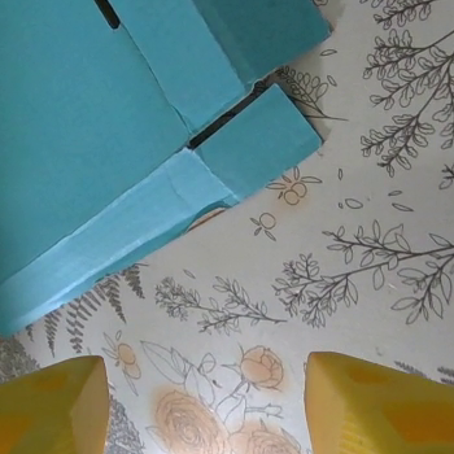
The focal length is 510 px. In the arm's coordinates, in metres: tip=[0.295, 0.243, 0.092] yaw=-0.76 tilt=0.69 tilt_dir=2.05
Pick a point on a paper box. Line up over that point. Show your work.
Paper box: pixel (39, 34)
Spot straight below the gripper: (361, 255)
Gap right in the picture: about -0.119 m
Gap up in the picture: about 0.070 m
Picture right, in the arm's axes = (cos(yaw), sin(yaw)) = (cos(-0.76), sin(-0.76)) = (0.725, -0.689)
Picture up, in the arm's axes = (-sin(yaw), cos(yaw)) = (0.689, 0.725)
Move = gap right * picture right + gap up * picture up = -0.119 * (0.725, -0.689) + 0.070 * (0.689, 0.725) = (-0.038, 0.133) m
Target = tip + move = (0.295, 0.243) + (-0.038, 0.133) = (0.257, 0.376) m
Distance to move = sqrt((-0.038)^2 + 0.133^2) = 0.138 m
Lined up before the move (within 0.02 m)? 0.138 >= 0.02, so no
